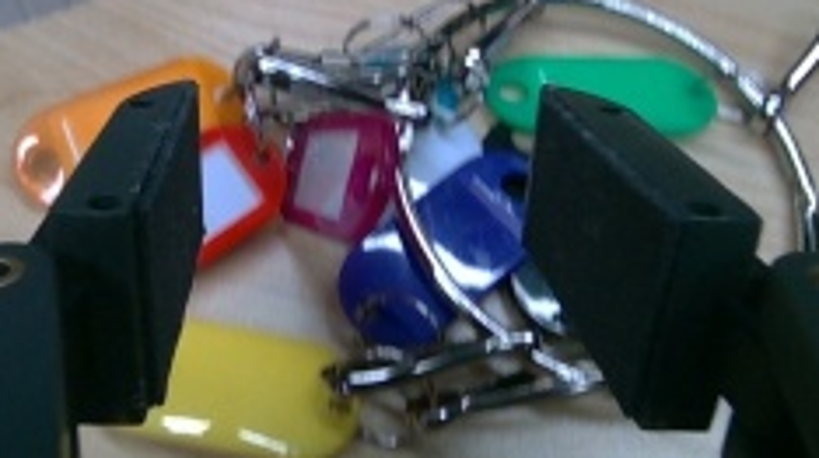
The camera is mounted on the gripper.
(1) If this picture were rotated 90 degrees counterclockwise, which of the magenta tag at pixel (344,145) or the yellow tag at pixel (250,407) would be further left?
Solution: the magenta tag
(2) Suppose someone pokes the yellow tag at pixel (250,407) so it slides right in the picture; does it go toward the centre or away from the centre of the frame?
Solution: toward the centre
